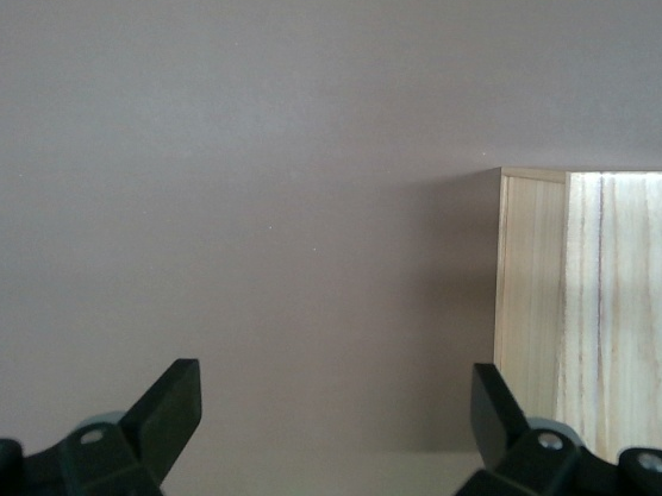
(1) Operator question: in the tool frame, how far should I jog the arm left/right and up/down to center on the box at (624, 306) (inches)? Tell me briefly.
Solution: Go 9.7 inches to the right and 1.7 inches down.
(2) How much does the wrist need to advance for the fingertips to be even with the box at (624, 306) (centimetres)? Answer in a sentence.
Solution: The gripper's remaining advance to be level with the box at (624, 306) is 25.1 centimetres.
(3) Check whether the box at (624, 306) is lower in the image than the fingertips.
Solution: No.
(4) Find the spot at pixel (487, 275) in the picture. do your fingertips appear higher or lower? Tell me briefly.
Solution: The fingertips are lower in the picture.
